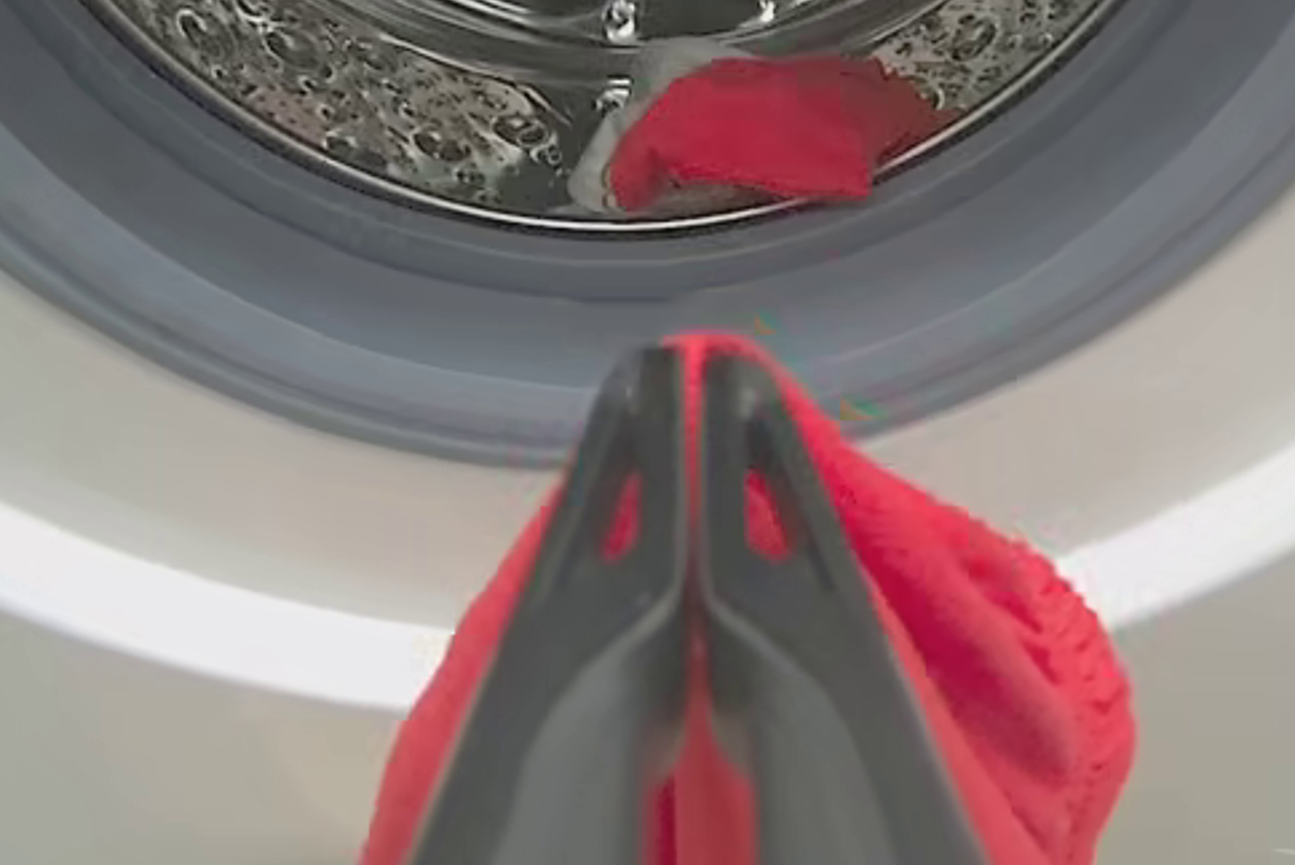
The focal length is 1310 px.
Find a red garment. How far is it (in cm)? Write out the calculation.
Position in the image: (782, 127)
Endpoints: (622, 138), (942, 121)
Size in pixels = √((942 − 622)² + (138 − 121)²) = 320 px
Physical size ≈ 7.9 cm
Depth = focal length × physical size ÷ size in pixels = 1310 × 7.9 ÷ 320 = 32.3 cm
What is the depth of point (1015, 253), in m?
0.28
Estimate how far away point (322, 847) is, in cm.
37.1
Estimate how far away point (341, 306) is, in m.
0.29
